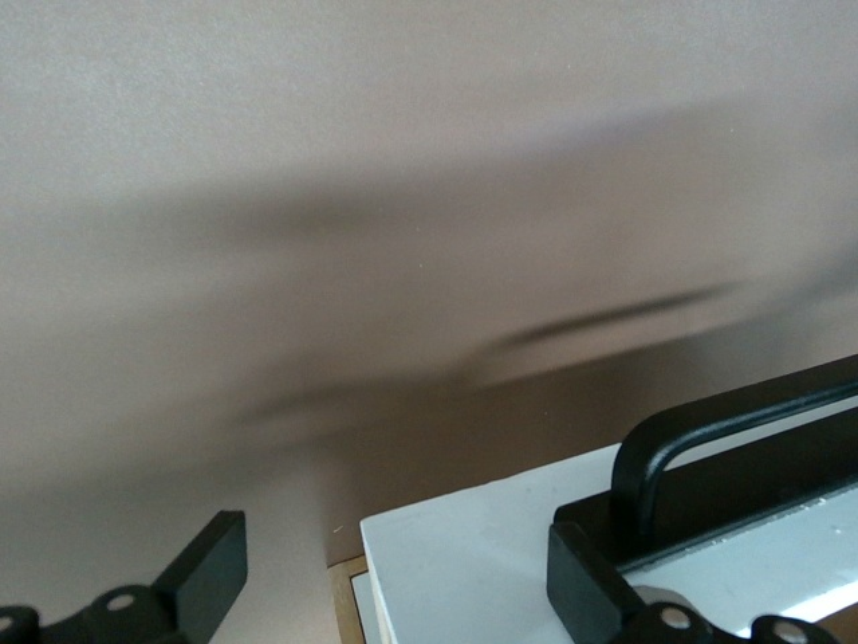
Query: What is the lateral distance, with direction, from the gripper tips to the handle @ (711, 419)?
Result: Compared with the fingertips, the handle @ (711, 419) sits off to the side by 9.6cm to the right.
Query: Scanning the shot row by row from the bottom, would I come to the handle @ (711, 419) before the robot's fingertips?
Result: No.
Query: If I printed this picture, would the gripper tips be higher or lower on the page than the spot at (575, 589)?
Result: In the picture, the gripper tips appear higher than the spot at (575, 589).
